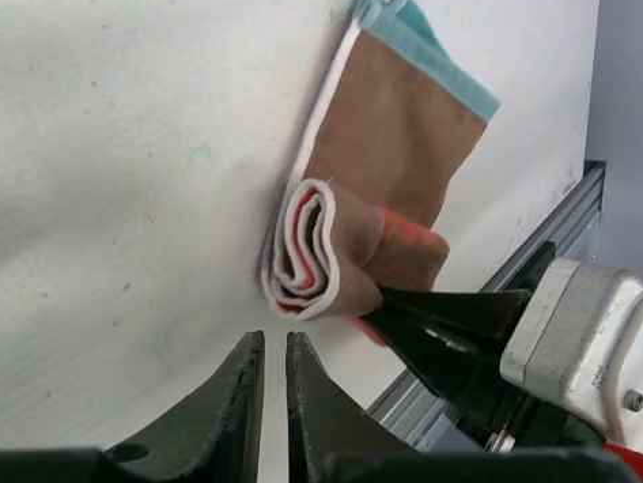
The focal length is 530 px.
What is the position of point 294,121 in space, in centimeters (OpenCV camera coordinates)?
(-1.4, -6.0, 26.8)

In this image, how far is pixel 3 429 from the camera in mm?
186

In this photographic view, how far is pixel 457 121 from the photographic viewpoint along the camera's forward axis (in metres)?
0.342

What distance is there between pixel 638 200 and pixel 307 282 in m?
0.655

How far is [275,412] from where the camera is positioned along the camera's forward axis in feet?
1.000

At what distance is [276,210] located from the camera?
0.891 feet

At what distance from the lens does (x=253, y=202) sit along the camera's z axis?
0.258 metres

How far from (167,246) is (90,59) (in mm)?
80

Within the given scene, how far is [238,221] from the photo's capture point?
25.3 cm

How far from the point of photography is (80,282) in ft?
0.651

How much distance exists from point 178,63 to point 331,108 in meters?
0.091

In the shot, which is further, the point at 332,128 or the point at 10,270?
the point at 332,128

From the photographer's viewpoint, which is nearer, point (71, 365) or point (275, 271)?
point (71, 365)

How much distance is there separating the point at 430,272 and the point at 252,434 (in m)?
0.218

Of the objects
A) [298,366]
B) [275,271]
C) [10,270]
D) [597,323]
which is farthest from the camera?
[275,271]

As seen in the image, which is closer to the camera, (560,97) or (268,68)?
(268,68)

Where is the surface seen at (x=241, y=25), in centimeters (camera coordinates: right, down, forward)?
(-3.5, -9.4, 23.1)

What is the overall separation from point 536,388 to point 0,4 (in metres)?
0.198

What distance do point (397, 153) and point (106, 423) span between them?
21.2cm

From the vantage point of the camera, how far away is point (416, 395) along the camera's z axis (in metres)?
0.439

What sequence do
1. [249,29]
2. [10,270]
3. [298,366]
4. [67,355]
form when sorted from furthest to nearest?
[249,29]
[67,355]
[10,270]
[298,366]

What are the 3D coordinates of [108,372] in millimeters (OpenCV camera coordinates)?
(-88, 54, 215)

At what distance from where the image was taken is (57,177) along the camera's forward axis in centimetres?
18.4
